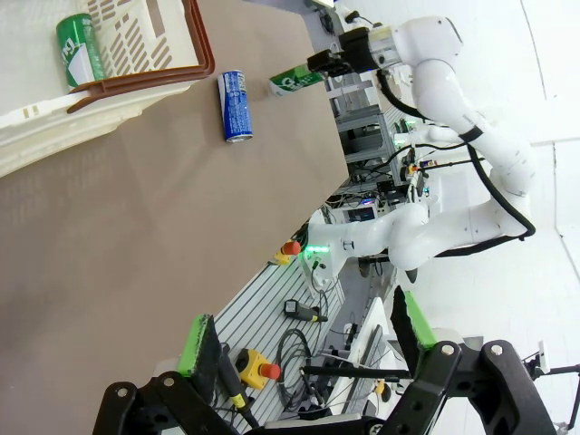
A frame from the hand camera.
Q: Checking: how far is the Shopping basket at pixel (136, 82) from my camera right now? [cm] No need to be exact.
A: 22
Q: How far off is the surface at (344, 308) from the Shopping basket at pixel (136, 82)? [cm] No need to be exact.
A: 303
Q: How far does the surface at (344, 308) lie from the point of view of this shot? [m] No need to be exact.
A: 3.03
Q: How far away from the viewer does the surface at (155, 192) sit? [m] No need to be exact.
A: 0.47
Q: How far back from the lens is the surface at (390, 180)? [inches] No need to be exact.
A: 105
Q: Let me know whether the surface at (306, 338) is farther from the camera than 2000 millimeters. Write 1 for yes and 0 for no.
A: 0
